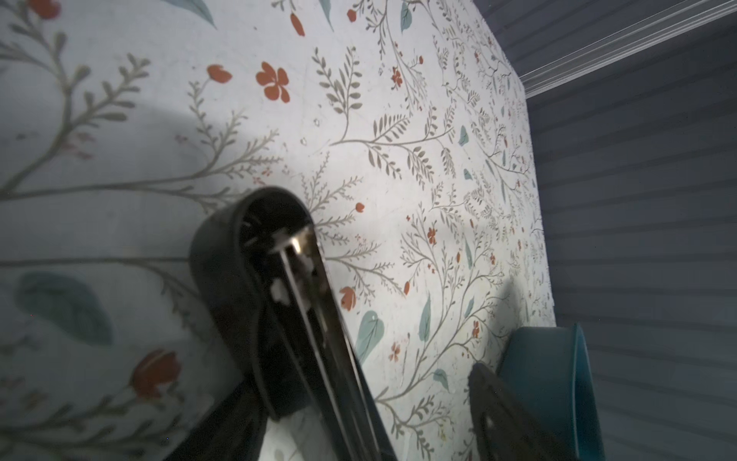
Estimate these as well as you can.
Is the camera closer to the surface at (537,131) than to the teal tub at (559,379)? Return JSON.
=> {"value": false}
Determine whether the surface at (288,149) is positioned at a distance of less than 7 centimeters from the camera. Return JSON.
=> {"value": false}
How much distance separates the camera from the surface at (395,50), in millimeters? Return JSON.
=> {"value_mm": 195}
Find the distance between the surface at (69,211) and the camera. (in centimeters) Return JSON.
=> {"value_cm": 6.7}
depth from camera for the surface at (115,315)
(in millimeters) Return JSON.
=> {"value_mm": 71}
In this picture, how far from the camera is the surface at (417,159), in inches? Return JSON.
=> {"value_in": 7.9}
